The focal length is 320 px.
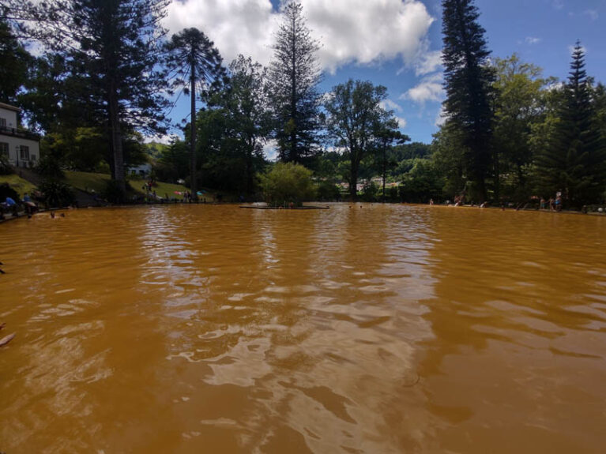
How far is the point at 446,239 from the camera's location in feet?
28.8

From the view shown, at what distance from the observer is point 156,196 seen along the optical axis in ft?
132

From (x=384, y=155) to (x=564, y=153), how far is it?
27.5 m

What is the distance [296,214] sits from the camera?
743 inches

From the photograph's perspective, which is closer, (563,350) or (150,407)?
(150,407)

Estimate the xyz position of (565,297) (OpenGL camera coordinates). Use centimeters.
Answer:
(320, -86, -392)

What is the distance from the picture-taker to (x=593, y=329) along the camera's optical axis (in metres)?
3.00

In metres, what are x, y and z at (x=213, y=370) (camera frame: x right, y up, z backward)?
(-0.64, -1.03, -2.31)

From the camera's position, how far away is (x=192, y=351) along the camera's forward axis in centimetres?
257

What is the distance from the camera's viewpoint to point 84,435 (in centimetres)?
167

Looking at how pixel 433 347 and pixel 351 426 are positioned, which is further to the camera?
pixel 433 347

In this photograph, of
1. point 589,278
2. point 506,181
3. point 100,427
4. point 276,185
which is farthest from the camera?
point 506,181

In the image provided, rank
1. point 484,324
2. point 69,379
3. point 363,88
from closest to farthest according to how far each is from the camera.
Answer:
point 69,379 < point 484,324 < point 363,88

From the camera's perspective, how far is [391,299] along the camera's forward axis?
3.81 m

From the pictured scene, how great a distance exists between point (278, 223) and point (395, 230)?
4.80 meters

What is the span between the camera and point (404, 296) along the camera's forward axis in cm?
393

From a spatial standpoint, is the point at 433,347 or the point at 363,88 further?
the point at 363,88

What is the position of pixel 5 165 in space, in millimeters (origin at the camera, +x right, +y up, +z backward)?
(-26332, 5446, -28498)

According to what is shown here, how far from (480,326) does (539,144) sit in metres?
38.1

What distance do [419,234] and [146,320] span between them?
864cm

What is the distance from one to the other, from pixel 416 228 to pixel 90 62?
28362 mm

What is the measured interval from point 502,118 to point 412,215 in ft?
82.0

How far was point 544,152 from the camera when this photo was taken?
26.0 metres
